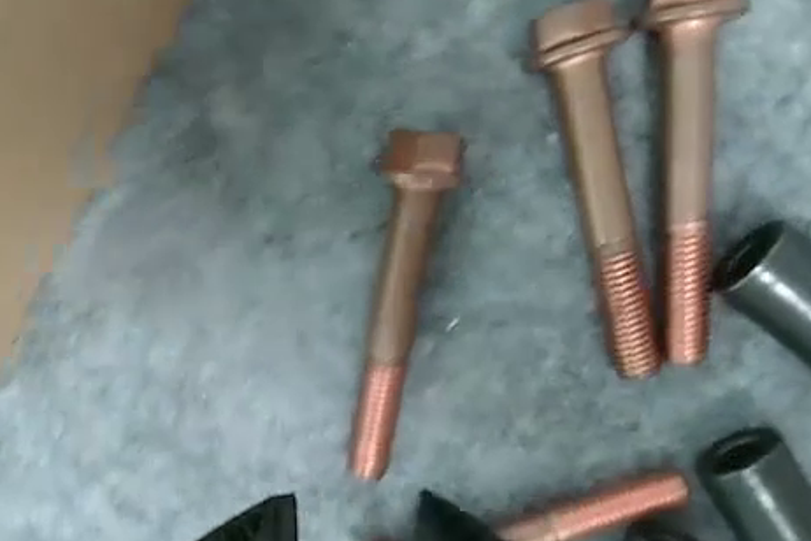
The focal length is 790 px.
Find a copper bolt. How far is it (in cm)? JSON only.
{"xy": [423, 160], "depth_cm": 15.2}
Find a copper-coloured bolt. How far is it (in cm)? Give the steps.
Pixel: (576, 34)
Opposite edges: (574, 4), (611, 355)
Size in pixels = √((611 - 574)² + (355 - 4)²) = 353 px
Actual size ≈ 6.8 cm
Depth = focal length · actual size / size in pixels = 790 · 6.8 / 353 = 15.2 cm
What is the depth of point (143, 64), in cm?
16.5
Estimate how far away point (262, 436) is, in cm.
18.5
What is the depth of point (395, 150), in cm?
15.4
